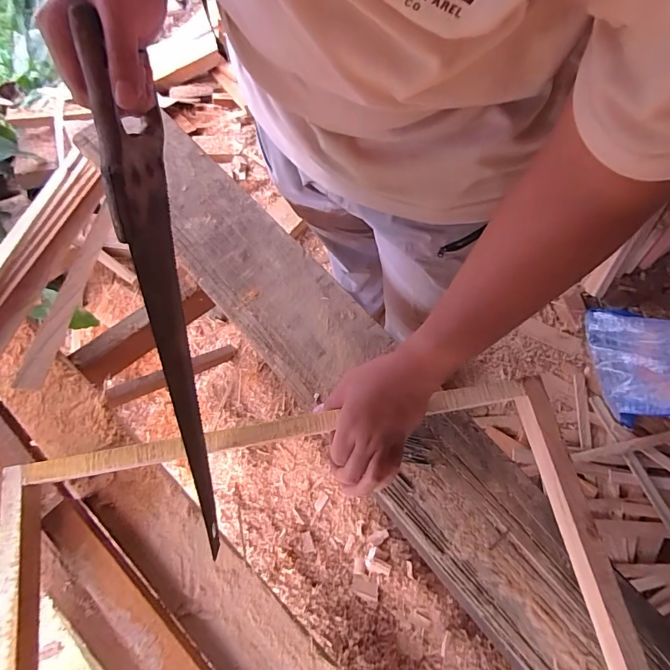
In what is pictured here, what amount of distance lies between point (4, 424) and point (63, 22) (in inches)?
19.73

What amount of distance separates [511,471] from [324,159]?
441mm

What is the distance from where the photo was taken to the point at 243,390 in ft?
3.44

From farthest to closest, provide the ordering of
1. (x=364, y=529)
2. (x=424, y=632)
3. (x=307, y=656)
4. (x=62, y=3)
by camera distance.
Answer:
(x=364, y=529) > (x=424, y=632) > (x=307, y=656) > (x=62, y=3)

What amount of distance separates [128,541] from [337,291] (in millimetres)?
418

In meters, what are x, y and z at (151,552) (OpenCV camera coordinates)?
(-0.222, 0.264, 0.492)

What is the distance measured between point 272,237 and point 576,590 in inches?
23.67

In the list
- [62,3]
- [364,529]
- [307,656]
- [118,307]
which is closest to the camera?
[62,3]

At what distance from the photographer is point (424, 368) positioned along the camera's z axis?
0.41 m

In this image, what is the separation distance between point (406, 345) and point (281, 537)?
658 mm

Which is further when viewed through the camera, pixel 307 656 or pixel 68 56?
pixel 307 656

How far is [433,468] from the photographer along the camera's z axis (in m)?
0.51

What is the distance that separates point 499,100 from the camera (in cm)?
32.2

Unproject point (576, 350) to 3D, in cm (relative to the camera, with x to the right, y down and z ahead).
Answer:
(70.9, 4.7, 119.3)

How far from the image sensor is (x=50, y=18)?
30.8 centimetres

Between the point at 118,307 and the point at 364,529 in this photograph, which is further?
the point at 118,307

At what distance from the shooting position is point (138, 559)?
48.5cm

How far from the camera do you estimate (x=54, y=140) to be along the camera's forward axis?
4.379ft

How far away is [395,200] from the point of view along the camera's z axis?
18.97 inches

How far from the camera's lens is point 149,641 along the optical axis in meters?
0.44

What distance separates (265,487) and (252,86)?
0.81m

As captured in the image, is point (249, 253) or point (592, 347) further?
point (592, 347)

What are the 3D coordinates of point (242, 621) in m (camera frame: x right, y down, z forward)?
(-0.106, 0.328, 0.466)
